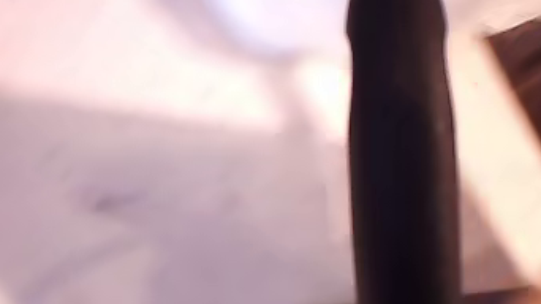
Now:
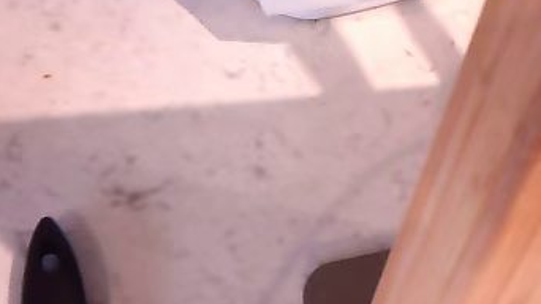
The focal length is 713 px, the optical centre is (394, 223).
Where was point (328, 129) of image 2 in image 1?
[295, 166]
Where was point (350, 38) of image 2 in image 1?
[311, 79]
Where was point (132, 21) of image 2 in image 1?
[99, 6]
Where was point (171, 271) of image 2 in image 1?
[143, 298]
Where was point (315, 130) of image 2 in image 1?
[284, 165]
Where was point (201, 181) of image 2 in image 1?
[174, 199]
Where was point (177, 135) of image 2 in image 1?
[149, 143]
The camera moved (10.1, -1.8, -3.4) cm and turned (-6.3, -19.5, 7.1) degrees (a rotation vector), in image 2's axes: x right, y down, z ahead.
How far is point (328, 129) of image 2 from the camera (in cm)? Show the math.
Same point in image 1: (295, 166)
Lens distortion: small
Corrected for the turn = (295, 166) rotated by (6.3, 19.5, -7.1) degrees = (529, 82)
Shift in x = 529 − 328 = 201 px
Pixels from centre = 529 − 394 = 135 px
Depth = (focal length × move right − pixels from centre × move ahead) ÷ shift = (713 × 10.1 − 135 × (-3.4)) ÷ 201 = (7201.3 − (-459)) ÷ 201 = 7660.3 ÷ 201 = 38.1 cm
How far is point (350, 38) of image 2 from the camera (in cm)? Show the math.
Same point in image 1: (311, 79)
Lens distortion: small
Corrected for the turn = (311, 79) rotated by (6.3, 19.5, -7.1) degrees = (534, -12)
Shift in x = 534 − 350 = 184 px
Pixels from centre = 534 − 394 = 140 px
Depth = (focal length × move right − pixels from centre × move ahead) ÷ shift = (713 × 10.1 − 140 × (-3.4)) ÷ 184 = (7201.3 − (-476)) ÷ 184 = 7677.3 ÷ 184 = 41.7 cm
